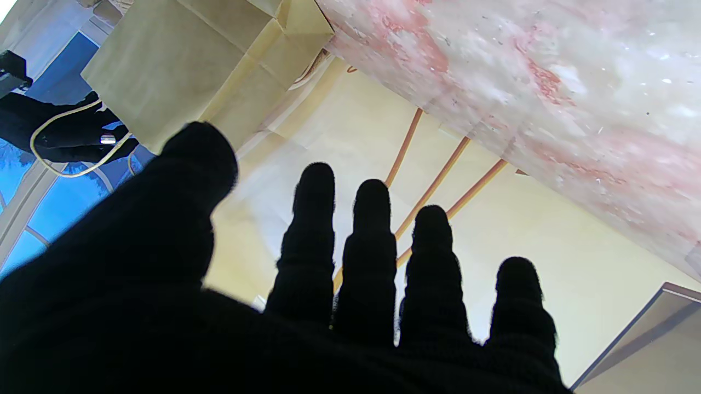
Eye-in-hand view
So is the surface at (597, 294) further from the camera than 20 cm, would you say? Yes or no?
yes
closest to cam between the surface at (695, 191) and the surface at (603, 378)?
the surface at (695, 191)
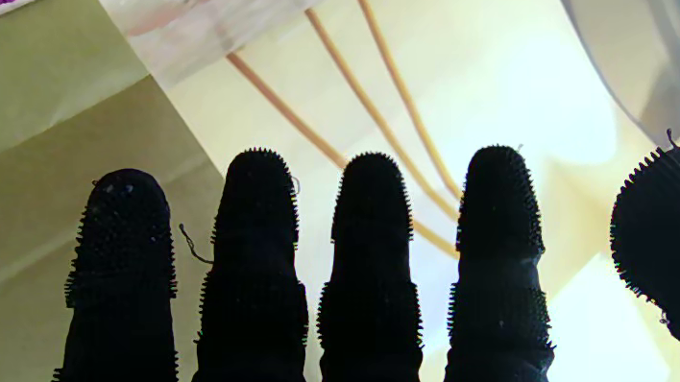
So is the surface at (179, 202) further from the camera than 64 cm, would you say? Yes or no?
no
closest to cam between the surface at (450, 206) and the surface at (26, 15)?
the surface at (26, 15)
